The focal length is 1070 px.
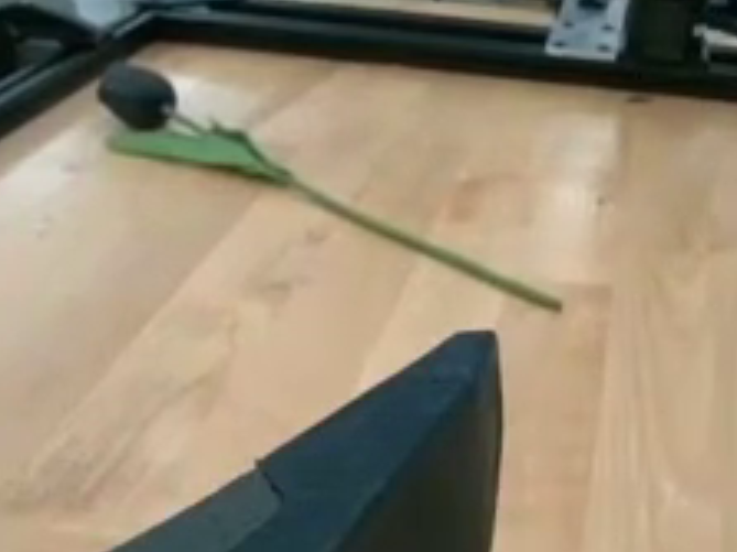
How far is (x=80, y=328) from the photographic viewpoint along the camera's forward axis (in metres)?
0.483

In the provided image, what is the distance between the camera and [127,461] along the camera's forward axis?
407mm

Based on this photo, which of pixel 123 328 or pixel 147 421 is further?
pixel 123 328

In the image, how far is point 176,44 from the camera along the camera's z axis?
0.809 meters

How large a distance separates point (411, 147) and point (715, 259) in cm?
20.9

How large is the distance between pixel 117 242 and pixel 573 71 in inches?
13.92

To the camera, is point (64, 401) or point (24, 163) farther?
point (24, 163)

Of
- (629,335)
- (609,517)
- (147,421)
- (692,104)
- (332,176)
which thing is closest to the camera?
(609,517)

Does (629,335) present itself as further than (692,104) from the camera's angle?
No

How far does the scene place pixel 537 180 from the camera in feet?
1.996

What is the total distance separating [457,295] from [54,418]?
0.564 feet

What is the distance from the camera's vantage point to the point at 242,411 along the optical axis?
1.409 ft

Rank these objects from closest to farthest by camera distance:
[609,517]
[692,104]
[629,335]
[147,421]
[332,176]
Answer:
[609,517] → [147,421] → [629,335] → [332,176] → [692,104]

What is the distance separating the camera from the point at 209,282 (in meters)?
0.513

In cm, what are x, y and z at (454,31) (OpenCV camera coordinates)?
(6.6, -18.6, 81.5)

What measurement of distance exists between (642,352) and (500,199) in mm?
161

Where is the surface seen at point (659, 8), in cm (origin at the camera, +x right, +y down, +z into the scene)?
(20.3, -18.8, 72.3)

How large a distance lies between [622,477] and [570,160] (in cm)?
28.8

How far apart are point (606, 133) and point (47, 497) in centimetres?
40.9

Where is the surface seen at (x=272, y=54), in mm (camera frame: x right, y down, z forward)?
(-65, -160, 799)

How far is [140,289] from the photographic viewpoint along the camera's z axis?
51.2 cm

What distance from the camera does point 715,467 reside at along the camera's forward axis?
15.11 inches

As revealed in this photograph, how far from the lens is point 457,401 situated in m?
0.089
